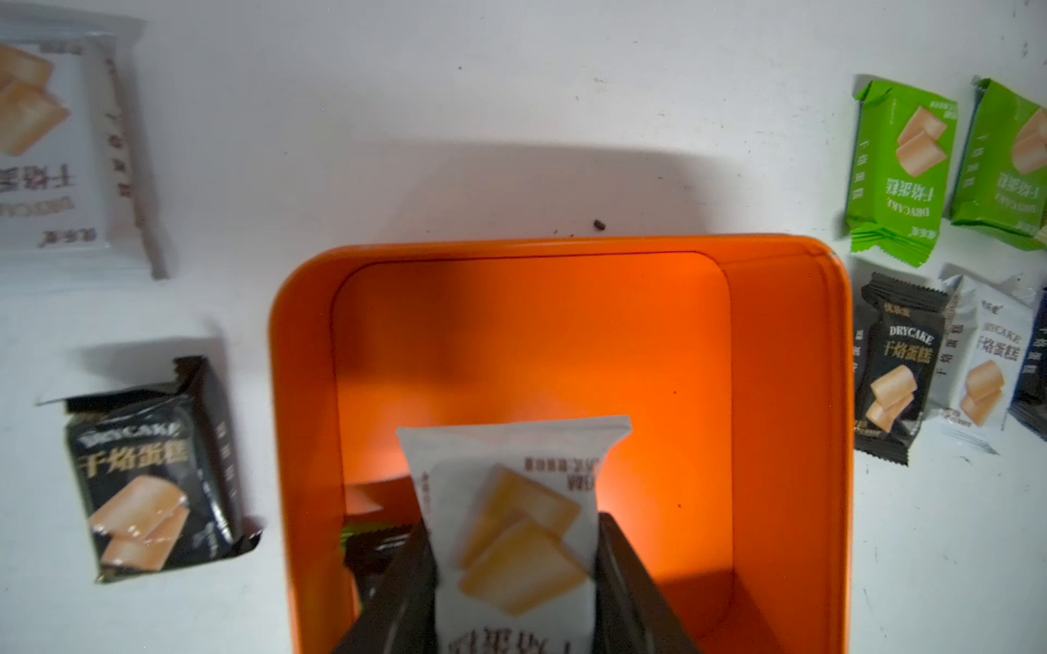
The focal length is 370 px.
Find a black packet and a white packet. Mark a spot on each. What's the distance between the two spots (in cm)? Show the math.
Black packet: at (147, 437), depth ≈ 12.6 cm
White packet: at (503, 480), depth ≈ 7.8 cm
Difference in the image plane ≈ 12.5 cm
Depth difference = 12.6 - 7.8 = 4.8 cm
Total distance = √(difference in the image plane² + depth difference²) = √(12.5² + 4.8²) = 13.4 cm
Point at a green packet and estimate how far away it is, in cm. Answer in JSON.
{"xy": [907, 123], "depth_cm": 17.9}
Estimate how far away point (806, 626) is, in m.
0.145
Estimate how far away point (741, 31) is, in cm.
17.6
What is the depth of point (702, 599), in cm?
18.7
